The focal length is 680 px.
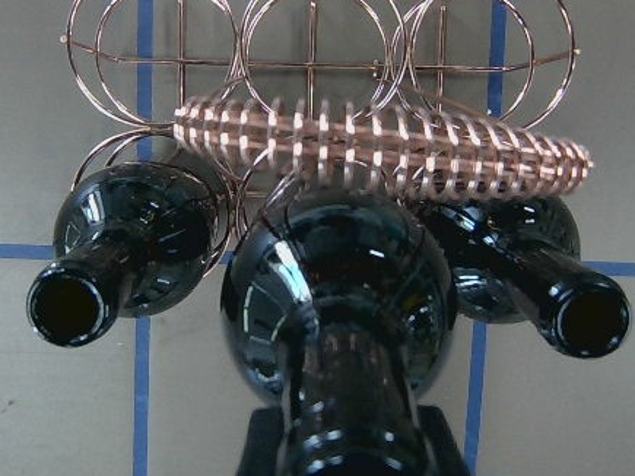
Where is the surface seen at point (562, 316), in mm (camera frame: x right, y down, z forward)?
(78, 25, 221)

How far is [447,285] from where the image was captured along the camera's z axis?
0.209 metres

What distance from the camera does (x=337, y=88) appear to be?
45.4cm

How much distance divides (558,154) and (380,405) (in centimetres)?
6.7

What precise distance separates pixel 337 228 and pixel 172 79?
0.951 feet

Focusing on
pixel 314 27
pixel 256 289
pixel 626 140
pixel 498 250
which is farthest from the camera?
pixel 626 140

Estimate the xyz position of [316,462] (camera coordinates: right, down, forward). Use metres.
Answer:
(0.000, 0.037, 0.116)

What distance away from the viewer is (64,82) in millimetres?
446

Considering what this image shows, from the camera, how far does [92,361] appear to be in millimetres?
479

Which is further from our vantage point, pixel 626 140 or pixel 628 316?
pixel 626 140

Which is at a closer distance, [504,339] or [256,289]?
[256,289]

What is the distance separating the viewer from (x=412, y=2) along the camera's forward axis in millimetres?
447

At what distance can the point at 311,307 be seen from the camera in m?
0.180

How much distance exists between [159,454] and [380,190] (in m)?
0.405

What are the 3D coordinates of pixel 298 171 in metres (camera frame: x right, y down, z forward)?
(-0.004, -0.014, 0.142)

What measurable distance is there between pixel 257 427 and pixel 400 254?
7.0cm

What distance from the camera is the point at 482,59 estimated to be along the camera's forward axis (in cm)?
45.7

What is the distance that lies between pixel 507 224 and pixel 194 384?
0.277 meters

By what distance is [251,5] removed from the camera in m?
0.440

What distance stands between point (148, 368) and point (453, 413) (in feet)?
0.722

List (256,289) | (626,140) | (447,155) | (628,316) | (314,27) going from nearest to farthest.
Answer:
(447,155) < (256,289) < (628,316) < (314,27) < (626,140)

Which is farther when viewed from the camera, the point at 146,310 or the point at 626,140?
the point at 626,140

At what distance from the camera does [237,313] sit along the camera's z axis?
0.202m
